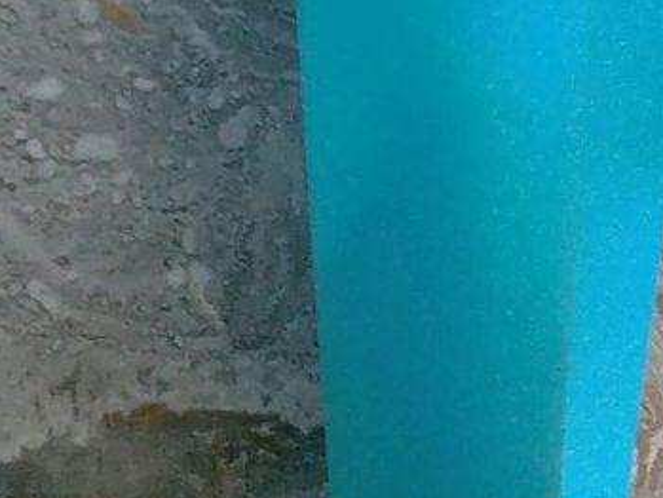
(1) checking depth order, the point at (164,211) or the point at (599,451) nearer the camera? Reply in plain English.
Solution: It's the point at (164,211).
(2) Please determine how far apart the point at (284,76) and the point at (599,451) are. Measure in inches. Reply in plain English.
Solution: They're about 3 inches apart.
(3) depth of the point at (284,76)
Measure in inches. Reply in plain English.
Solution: Close to 4 inches.
